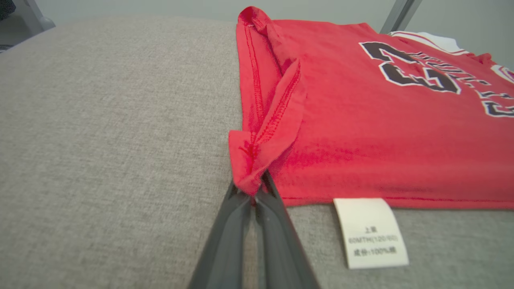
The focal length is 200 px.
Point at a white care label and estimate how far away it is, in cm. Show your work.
Position in the image: (371, 233)
Edges: (364, 197), (379, 267)
Size in the image = √((379 - 364)² + (267 - 197)²) = 72 px
Physical size ≈ 3.3 cm
Distance from the camera = focal length · physical size / size in the image = 200 · 3.3 / 72 = 9.2 cm
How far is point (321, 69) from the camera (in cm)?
18.3
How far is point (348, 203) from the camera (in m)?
0.102
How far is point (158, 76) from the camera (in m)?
0.163
